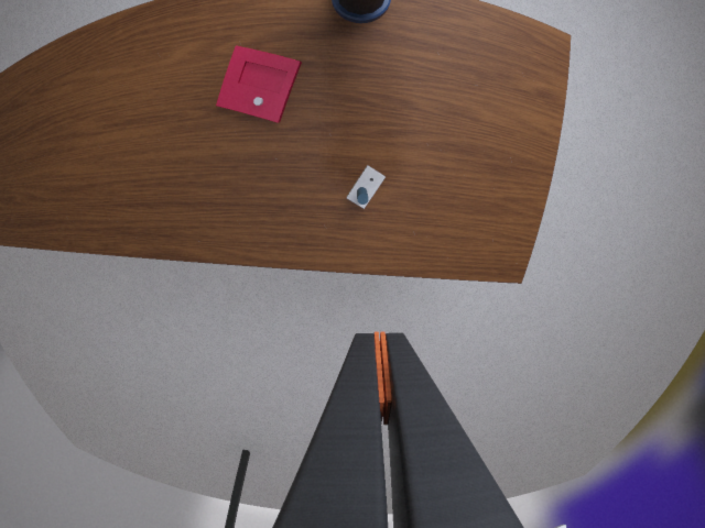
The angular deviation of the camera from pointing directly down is 27°.
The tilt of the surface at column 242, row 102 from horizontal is 0°.
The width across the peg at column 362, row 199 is 0.7 inches.
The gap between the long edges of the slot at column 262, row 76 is 1.5 inches.
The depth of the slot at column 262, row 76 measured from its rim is 0.3 inches.
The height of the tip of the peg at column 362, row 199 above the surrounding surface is 1.8 inches.
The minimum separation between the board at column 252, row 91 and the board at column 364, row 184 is 6.1 inches.
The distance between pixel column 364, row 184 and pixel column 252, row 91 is 9.1 inches.
